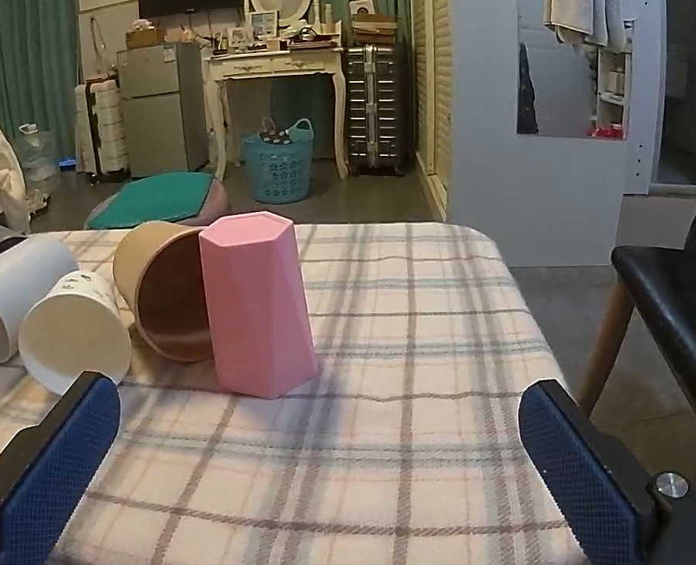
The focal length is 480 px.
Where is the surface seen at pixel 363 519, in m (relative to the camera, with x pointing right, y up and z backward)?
(0.008, -0.105, -0.196)

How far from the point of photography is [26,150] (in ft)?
7.819

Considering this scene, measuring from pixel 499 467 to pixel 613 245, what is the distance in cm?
153.4

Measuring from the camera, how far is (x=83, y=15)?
101.28 inches

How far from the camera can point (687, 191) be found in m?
1.383

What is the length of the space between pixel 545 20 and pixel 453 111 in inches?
16.03

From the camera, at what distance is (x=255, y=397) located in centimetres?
27.3

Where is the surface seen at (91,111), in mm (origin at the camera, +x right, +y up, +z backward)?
(-1570, 1029, -2511)

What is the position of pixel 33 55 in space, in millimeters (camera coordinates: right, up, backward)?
(-2323, 1638, -2709)

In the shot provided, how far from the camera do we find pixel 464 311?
34.9cm

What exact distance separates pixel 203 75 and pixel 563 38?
7.206 feet

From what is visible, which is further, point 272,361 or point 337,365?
point 337,365

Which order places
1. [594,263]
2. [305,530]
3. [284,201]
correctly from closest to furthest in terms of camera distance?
[305,530], [594,263], [284,201]

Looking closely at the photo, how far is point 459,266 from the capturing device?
414mm

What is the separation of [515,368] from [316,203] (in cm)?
194.9

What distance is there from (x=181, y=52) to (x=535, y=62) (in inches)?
79.99

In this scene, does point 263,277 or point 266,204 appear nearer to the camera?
point 263,277

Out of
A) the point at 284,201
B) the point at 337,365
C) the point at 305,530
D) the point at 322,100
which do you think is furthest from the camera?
the point at 322,100

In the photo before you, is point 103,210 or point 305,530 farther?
point 103,210

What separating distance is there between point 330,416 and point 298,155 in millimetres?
1968

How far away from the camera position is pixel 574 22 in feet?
3.577

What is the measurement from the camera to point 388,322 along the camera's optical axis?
34.3cm

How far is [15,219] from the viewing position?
1518 millimetres
